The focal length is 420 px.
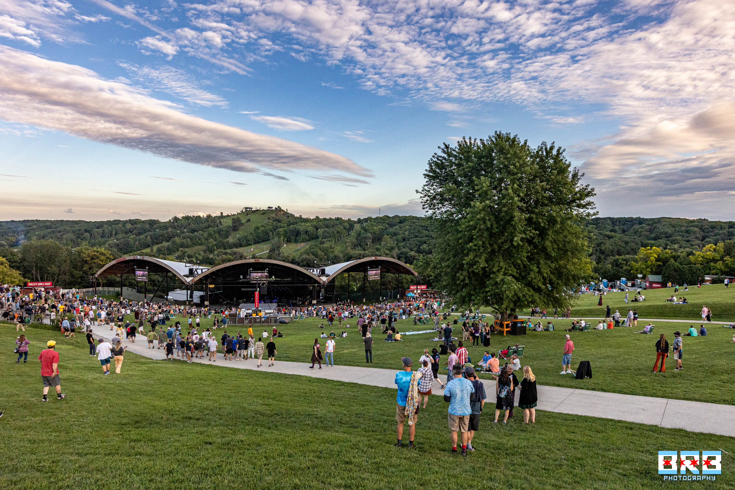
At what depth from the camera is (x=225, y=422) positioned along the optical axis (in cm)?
893

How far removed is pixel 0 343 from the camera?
1812 centimetres

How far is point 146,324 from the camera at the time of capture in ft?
116

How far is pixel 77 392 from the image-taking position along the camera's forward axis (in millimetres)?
10914

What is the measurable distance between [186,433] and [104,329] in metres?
27.5

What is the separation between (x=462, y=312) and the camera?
3650cm

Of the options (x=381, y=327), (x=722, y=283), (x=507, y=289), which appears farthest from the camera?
(x=722, y=283)

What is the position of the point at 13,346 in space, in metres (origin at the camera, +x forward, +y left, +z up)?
(17.80, 15.01, -4.30)

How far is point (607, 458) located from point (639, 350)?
13654 millimetres

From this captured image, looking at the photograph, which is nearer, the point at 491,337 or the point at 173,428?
the point at 173,428

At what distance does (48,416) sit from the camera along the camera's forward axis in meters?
8.70

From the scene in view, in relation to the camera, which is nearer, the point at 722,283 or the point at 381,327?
the point at 381,327

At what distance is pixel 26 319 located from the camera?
92.5 ft

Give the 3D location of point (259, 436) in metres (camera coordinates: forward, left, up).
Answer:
(8.06, 2.08, -3.67)

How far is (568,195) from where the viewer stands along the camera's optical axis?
82.0 ft

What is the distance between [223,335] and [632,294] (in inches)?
1834

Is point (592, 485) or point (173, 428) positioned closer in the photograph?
point (592, 485)

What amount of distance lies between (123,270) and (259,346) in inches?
2045

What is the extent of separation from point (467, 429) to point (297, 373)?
1001 centimetres

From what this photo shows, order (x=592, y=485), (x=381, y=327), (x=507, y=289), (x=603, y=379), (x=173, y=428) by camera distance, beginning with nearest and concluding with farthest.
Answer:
(x=592, y=485), (x=173, y=428), (x=603, y=379), (x=507, y=289), (x=381, y=327)

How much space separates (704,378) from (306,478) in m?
13.5

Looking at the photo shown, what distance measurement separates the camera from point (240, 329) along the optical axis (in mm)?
33375

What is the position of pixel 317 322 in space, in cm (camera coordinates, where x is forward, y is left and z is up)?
(3903, 461, -722)
